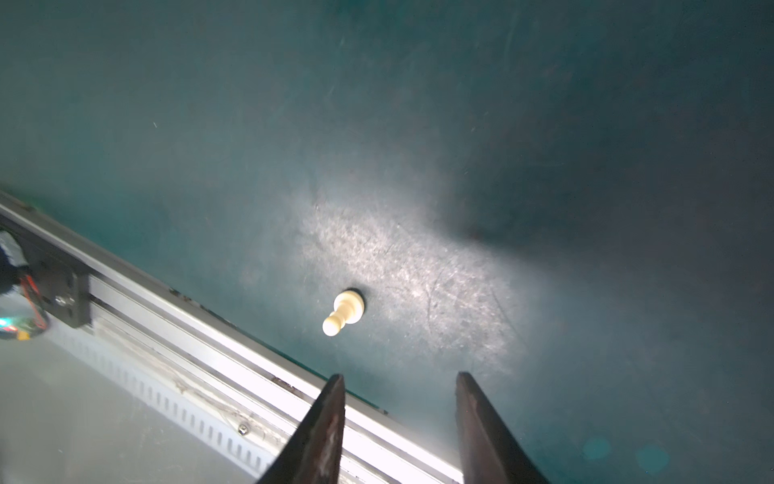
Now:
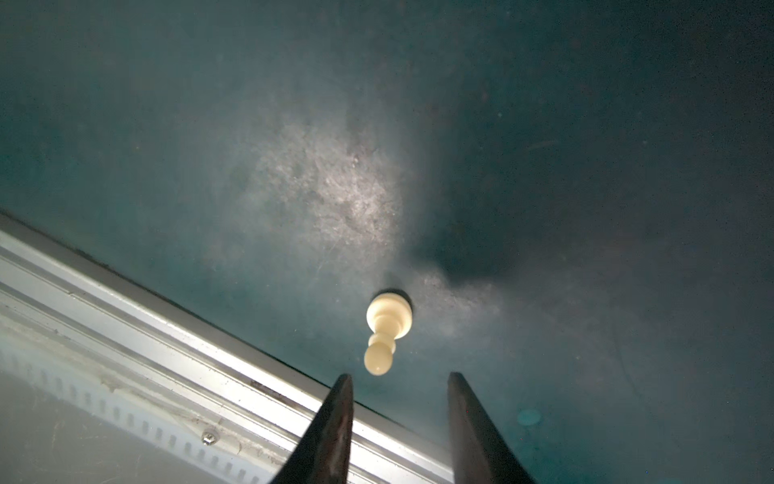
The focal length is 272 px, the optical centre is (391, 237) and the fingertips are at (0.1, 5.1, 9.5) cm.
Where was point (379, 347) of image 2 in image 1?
[333, 320]
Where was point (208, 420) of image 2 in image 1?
[243, 413]
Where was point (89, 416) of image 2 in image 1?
[165, 420]
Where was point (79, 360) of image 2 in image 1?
[164, 369]
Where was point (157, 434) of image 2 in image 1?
[209, 432]
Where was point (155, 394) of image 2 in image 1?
[209, 393]
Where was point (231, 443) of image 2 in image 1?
[258, 434]
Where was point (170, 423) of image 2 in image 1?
[218, 420]
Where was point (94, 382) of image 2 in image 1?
[171, 387]
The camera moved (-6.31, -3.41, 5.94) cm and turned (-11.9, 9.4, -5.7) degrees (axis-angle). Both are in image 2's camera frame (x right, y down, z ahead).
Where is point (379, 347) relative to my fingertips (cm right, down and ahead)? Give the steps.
Match in image 1: (333, 320)
Lens distortion: small
Without the rotation = (333, 320) rotated by (11.9, -9.4, 5.7) degrees = (282, 255)
Shift in x = 282 - 379 = -97 px
Pixels from centre = 282 - 391 = -109 px
Depth = (focal length · move right - pixels from centre · move ahead) / shift = (272 · (-6.31) - (-109) · 5.94) / (-97) = (-1716.32 - (-647.46)) / (-97) = -1068.86 / (-97) = 11.0 cm
Right of the camera ≈ -0.5 cm
Down from the camera ≈ 4.1 cm
From the fingertips = (right, down, depth) - fingertips = (-0.5, 4.1, 11.0) - (0.1, 5.1, 9.5) = (-0.6, -1.0, 1.5) cm
Would closing now pinch that exact spot? no
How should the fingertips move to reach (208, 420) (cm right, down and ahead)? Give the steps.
Match in image 1: (243, 413)
Lens distortion: small
Without the rotation = (243, 413) rotated by (11.9, -9.4, 5.7) degrees = (184, 339)
Shift in y = 339 - 420 = -81 px
Pixels from centre = 339 - 237 = 102 px
Depth = (focal length · move down - pixels from centre · move ahead) / shift = (272 · (-3.41) - 102 · 5.94) / (-81) = (-927.52 - 605.88) / (-81) = -1533.4 / (-81) = 18.9 cm
Right of the camera ≈ -12.8 cm
Down from the camera ≈ 11.9 cm
From the fingertips = (right, down, depth) - fingertips = (-12.8, 11.9, 18.9) - (0.1, 5.1, 9.5) = (-12.9, 6.8, 9.4) cm
Would closing now pinch that exact spot? no
